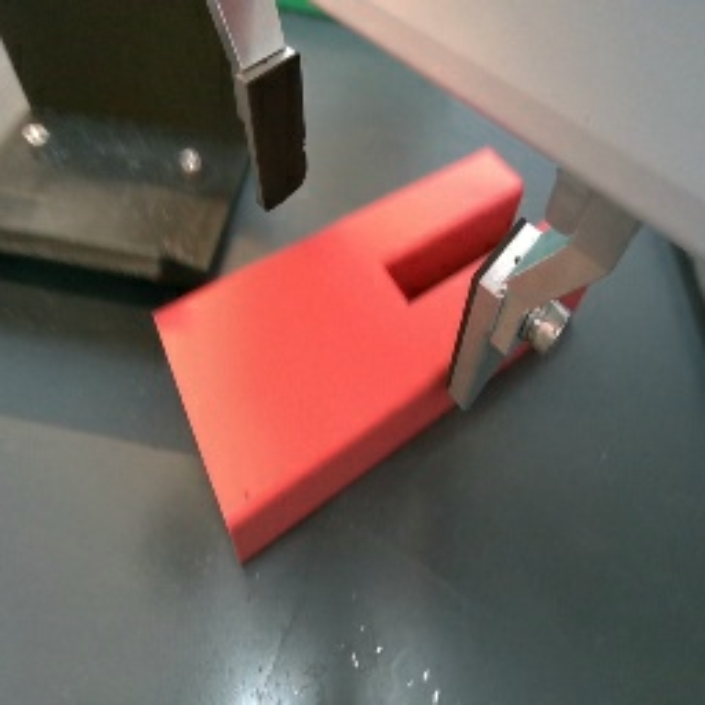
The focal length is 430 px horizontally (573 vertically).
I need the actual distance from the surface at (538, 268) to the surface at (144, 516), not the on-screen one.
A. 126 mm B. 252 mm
A
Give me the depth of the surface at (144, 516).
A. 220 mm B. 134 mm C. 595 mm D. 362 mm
B
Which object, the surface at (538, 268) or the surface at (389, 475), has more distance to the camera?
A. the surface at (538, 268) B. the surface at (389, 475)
B
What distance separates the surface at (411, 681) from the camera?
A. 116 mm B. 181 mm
A
